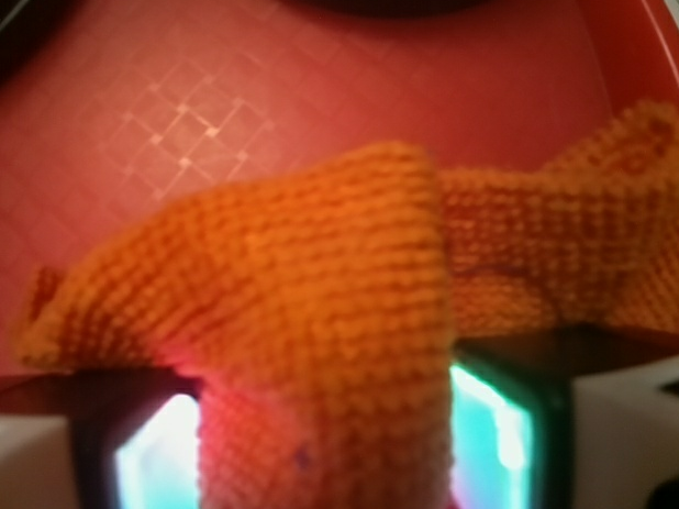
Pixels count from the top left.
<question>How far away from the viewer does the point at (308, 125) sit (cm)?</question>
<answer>approximately 7.5 centimetres</answer>
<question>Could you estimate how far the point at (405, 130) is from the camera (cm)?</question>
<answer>approximately 7.6 centimetres</answer>
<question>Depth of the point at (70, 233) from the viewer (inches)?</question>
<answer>approximately 2.7 inches</answer>
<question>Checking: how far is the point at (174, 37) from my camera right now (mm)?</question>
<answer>approximately 75 millimetres</answer>
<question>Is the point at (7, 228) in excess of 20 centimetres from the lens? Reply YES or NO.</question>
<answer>NO</answer>
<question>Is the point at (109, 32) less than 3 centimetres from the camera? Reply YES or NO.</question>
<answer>NO</answer>
